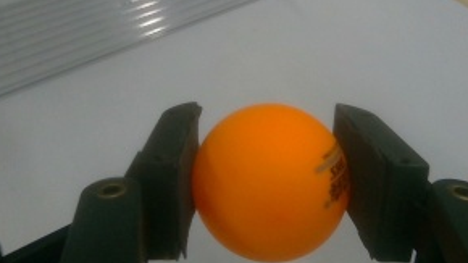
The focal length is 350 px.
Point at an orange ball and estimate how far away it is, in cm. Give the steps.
Position in the image: (270, 170)
Edge pixels: (270, 105), (270, 262)
Size in pixels = 262 - 105 = 157 px
Actual size ≈ 3.6 cm
Depth = focal length · actual size / size in pixels = 350 · 3.6 / 157 = 8.0 cm
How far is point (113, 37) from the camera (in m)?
0.25
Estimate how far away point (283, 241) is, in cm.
7.6
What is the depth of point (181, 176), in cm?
7.4
